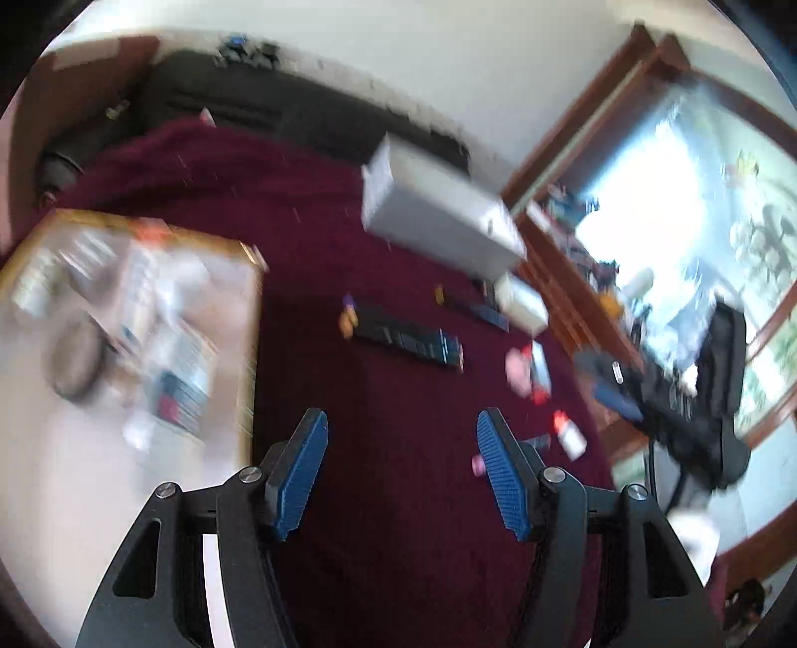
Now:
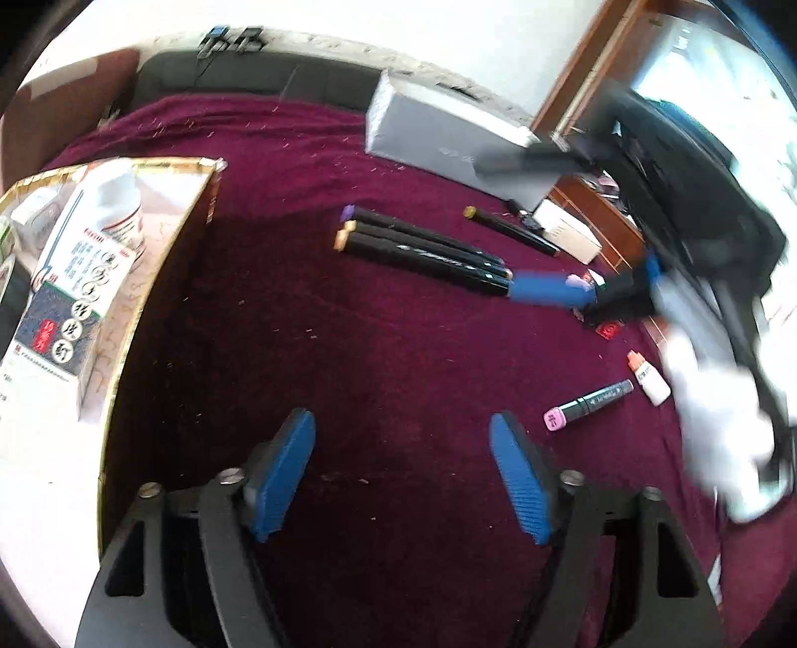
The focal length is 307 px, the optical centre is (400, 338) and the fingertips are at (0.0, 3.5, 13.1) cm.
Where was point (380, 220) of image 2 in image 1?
[374, 309]
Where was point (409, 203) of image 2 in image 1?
[396, 288]
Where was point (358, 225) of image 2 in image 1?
[362, 318]
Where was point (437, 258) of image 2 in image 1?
[416, 345]
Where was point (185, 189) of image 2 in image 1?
[236, 277]
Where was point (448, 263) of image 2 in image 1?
[425, 348]
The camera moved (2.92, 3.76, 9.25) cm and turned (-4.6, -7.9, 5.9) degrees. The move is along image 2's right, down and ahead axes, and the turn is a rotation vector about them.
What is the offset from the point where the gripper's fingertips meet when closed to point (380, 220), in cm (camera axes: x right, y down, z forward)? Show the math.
In image 1: (374, 309)
Lens distortion: too large to triangulate
Depth ≈ 20.6 cm
Right of the camera ≈ -1.4 cm
Down from the camera ≈ -8.4 cm
From the fingertips = (right, down, depth) - fingertips = (-1.4, -8.4, 20.6) - (0.0, 3.5, 13.1) = (-1.4, -11.9, 7.5) cm
Would the fingertips close on that exact spot? no
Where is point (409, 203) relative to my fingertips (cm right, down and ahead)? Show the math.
In image 1: (396, 288)
Lens distortion: too large to triangulate
Depth ≈ 28.1 cm
Right of the camera ≈ 0.9 cm
Down from the camera ≈ -13.2 cm
From the fingertips = (right, down, depth) - fingertips = (0.9, -13.2, 28.1) - (0.0, 3.5, 13.1) = (0.9, -16.7, 15.0) cm
Would the fingertips close on that exact spot? no
